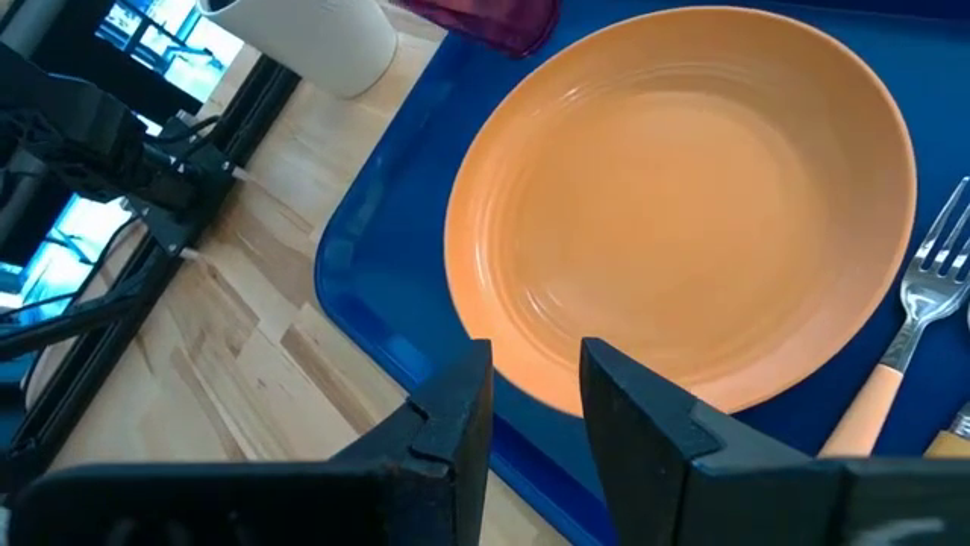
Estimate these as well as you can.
Is it a move to the right to line the TCP up with the tan handle at pixel (851,442)?
yep
Is it a move to the right to line the TCP up with the tray at pixel (382,287)?
nope
Is it a move to the right to line the TCP up with the fork at pixel (934,293)?
yep
Is it a move to the right to line the TCP up with the plate at pixel (682,205)?
yep
what depth is the tray at pixel (382,287) at
40.2 centimetres
